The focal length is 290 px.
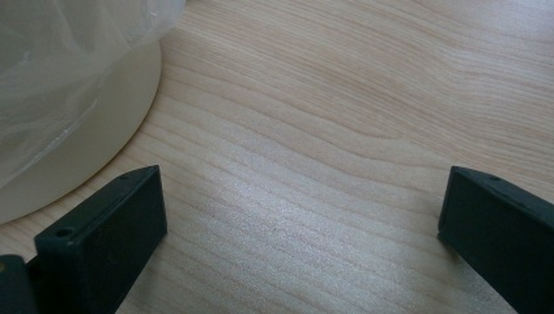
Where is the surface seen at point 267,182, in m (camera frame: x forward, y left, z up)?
(0.137, 0.004, -0.012)

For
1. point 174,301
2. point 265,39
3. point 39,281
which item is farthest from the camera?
point 265,39

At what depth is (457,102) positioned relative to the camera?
15.5 centimetres

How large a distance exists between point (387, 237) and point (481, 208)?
52mm

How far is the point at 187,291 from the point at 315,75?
0.13m

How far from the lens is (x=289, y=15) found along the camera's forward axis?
18.6 centimetres

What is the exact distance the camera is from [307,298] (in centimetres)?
11.5

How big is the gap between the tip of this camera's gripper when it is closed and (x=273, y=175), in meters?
0.03

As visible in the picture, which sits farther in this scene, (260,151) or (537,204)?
(260,151)

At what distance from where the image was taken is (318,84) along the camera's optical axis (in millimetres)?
161

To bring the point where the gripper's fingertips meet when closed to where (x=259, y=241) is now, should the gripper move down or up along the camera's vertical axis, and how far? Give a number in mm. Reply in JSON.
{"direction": "down", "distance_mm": 31}

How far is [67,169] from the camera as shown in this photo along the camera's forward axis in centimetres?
13.2

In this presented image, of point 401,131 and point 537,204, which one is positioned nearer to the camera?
point 537,204

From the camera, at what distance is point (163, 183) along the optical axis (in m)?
0.14

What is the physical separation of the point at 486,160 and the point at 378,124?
0.181 feet

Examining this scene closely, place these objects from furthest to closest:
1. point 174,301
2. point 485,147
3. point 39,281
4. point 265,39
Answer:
point 265,39 → point 485,147 → point 174,301 → point 39,281

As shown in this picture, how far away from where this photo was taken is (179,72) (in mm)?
166

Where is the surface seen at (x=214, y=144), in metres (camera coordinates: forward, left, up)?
(0.145, 0.031, 0.006)

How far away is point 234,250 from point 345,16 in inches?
6.27

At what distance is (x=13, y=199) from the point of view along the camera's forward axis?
126 millimetres

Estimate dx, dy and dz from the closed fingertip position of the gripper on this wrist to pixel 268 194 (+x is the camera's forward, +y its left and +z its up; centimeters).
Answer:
(2.2, 1.3, -1.1)

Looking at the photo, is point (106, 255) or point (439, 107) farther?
point (439, 107)

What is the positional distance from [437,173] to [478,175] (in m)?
0.06

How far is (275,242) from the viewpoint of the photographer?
0.408 feet

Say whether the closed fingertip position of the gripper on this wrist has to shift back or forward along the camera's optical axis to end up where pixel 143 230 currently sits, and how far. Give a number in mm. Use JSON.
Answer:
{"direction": "back", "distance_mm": 31}

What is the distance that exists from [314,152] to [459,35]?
0.412ft

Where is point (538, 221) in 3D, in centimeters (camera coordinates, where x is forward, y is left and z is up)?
(6.3, -5.9, -1.5)
